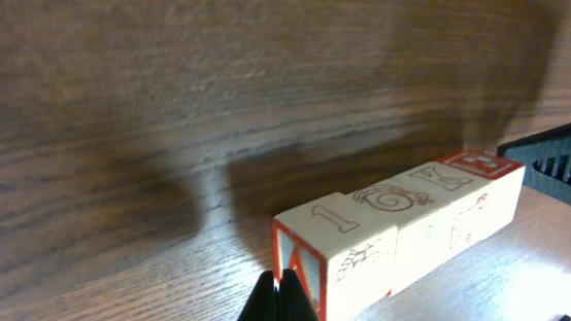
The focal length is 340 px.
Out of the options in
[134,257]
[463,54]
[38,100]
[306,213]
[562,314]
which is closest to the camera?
[38,100]

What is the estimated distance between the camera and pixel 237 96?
0.097 m

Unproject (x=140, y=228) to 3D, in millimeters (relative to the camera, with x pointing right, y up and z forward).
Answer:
(-40, -19, 92)

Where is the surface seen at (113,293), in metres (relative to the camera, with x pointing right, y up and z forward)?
(-0.049, -0.038, 0.092)

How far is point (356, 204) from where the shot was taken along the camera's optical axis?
120 mm

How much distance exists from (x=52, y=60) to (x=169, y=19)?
0.027 m

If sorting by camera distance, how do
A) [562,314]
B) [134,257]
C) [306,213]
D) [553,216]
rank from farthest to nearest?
[562,314] > [553,216] > [306,213] > [134,257]

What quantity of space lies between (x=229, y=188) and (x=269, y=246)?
0.030m

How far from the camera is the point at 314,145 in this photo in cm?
11.9

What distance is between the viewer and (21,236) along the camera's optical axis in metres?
0.076

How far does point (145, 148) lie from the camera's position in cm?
8.6

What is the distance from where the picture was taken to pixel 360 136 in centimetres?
13.1

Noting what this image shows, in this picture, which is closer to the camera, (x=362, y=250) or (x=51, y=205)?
(x=51, y=205)

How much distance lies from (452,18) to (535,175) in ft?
0.326

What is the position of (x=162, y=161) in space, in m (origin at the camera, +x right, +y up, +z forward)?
(-0.033, 0.000, 0.090)

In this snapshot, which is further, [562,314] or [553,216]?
[562,314]

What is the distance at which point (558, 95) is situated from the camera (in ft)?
0.751

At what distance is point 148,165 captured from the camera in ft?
0.289

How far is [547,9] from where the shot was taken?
0.610 feet

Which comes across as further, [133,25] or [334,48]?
[334,48]

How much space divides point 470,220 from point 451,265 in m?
0.098

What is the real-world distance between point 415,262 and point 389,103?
6.2cm

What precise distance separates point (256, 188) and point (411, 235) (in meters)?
0.054
